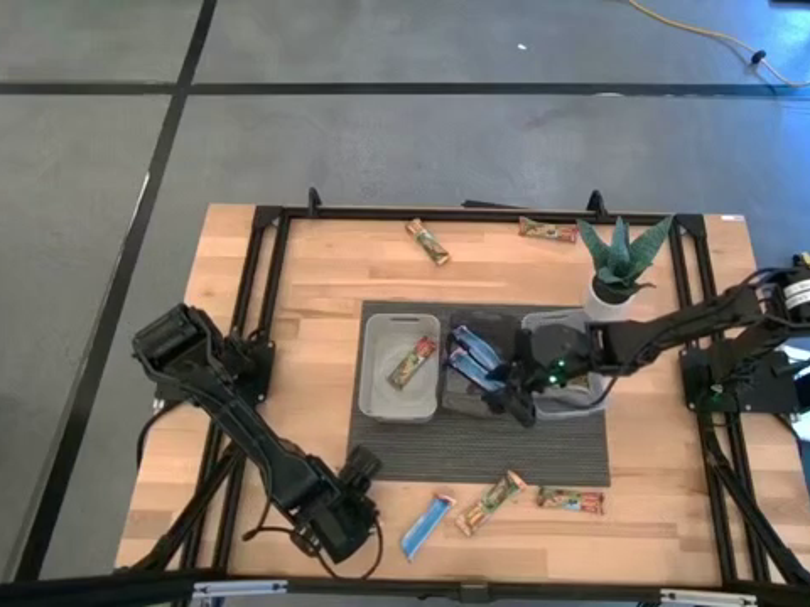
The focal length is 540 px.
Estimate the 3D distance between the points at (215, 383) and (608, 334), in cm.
54.6
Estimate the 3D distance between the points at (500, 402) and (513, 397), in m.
0.075
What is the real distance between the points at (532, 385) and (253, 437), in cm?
42.6
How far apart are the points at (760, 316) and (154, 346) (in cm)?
75.3
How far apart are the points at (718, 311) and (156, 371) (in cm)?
72.1
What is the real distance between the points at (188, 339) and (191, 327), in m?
0.016
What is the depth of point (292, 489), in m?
0.714
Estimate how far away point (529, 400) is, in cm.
84.6
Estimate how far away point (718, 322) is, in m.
0.705
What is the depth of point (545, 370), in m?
0.859
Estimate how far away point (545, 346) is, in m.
0.786
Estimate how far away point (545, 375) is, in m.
0.860
